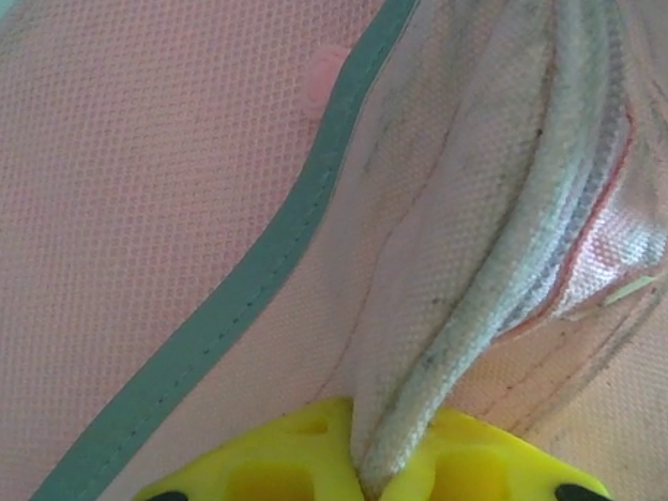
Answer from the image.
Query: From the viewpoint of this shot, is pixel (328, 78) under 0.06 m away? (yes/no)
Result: No
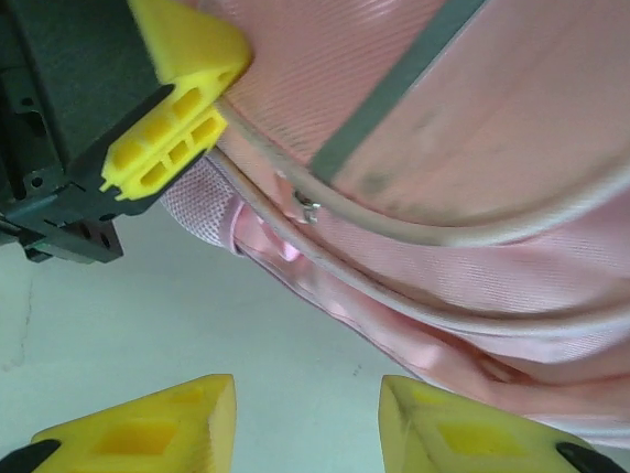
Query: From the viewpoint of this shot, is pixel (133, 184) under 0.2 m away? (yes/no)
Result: Yes
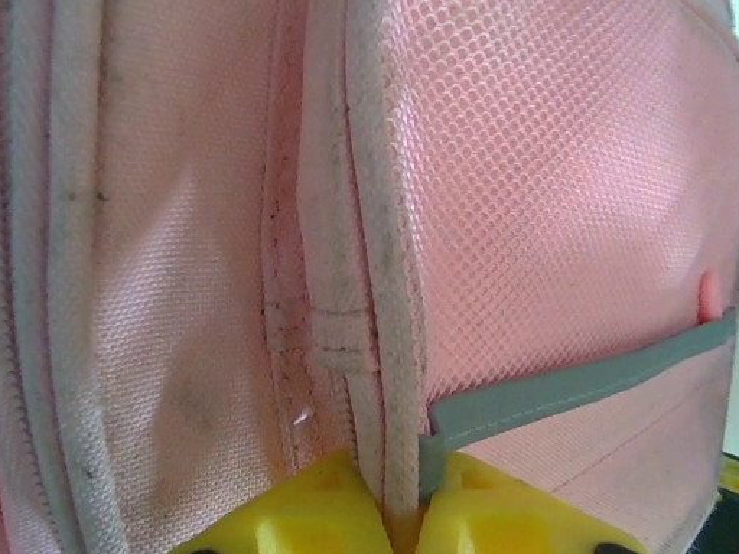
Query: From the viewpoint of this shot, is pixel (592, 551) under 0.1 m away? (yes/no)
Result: Yes
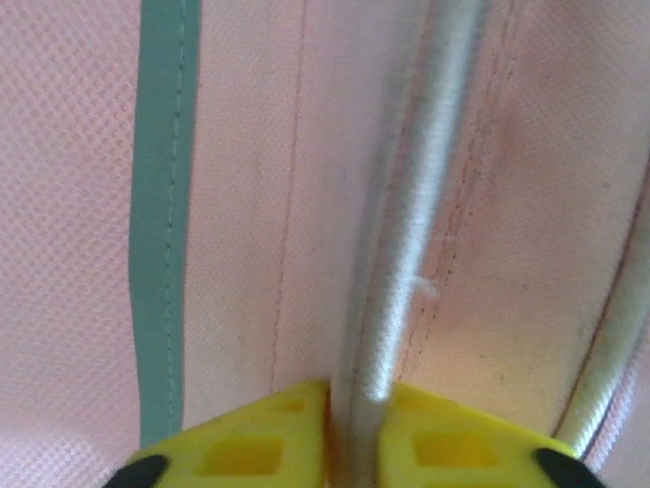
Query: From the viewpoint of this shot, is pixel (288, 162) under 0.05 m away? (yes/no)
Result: No
